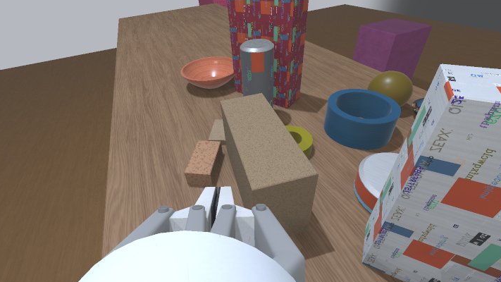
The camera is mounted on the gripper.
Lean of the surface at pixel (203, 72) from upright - 51°
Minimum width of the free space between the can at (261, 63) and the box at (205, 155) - 9 centimetres
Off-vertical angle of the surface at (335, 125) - 0°
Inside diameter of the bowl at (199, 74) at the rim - 13 centimetres
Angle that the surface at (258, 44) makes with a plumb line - 89°
